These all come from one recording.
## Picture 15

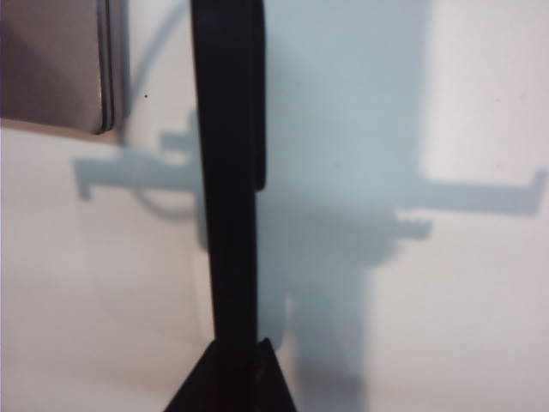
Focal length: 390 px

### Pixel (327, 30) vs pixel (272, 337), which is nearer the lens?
pixel (327, 30)

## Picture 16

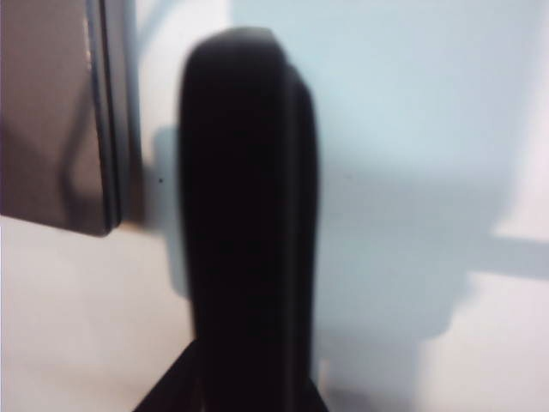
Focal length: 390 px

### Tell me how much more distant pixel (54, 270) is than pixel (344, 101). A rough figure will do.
roughly 5 cm

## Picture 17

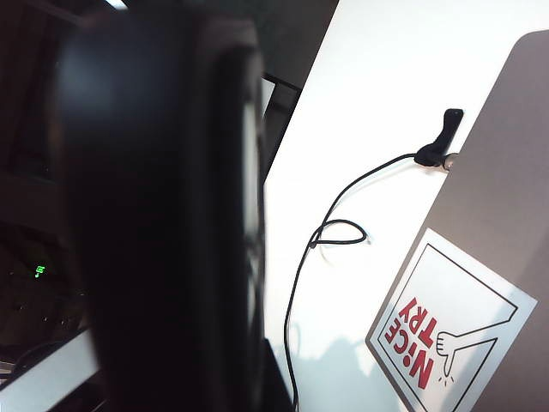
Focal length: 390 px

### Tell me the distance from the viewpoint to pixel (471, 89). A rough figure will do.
roughly 30 cm

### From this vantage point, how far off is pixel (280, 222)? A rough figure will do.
roughly 62 cm

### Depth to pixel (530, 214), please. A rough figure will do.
roughly 19 cm

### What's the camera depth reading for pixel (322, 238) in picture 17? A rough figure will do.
roughly 46 cm

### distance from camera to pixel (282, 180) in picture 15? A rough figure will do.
roughly 16 cm

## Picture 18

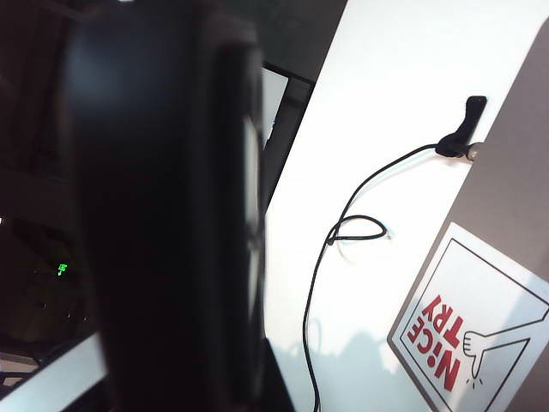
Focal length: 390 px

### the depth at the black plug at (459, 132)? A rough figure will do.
roughly 29 cm

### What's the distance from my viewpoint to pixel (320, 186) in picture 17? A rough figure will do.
roughly 51 cm

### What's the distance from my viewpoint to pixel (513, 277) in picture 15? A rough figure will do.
roughly 16 cm

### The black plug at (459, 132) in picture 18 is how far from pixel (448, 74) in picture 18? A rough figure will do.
roughly 8 cm

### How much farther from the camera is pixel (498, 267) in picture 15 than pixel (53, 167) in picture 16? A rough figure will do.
5 cm

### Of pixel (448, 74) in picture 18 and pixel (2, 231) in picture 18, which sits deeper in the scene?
pixel (2, 231) in picture 18

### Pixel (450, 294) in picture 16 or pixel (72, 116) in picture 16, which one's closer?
pixel (72, 116) in picture 16

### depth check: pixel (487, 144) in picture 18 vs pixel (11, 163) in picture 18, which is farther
pixel (11, 163) in picture 18

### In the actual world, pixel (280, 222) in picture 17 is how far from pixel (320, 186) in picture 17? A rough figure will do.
roughly 13 cm

